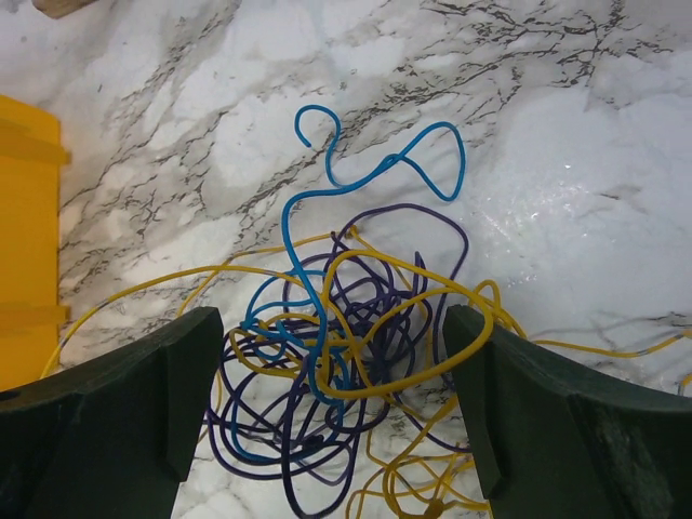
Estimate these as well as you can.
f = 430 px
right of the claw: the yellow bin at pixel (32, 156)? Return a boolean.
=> False
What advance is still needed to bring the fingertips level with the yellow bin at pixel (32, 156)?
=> The yellow bin at pixel (32, 156) is 10.6 cm ahead.
